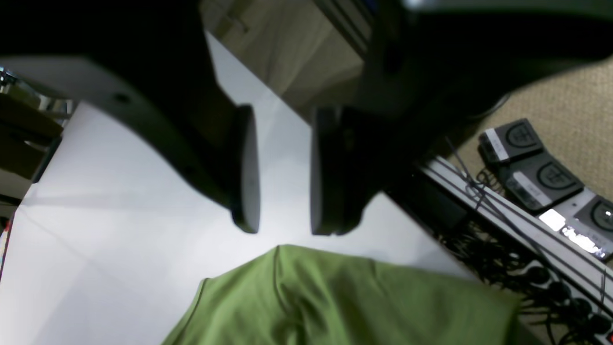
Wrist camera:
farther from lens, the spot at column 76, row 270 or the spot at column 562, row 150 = spot at column 562, row 150
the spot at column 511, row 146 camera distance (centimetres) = 82.8
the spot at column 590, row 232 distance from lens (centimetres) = 67.7
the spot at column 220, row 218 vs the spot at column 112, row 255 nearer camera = spot at column 220, row 218
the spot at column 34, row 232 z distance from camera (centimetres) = 66.7
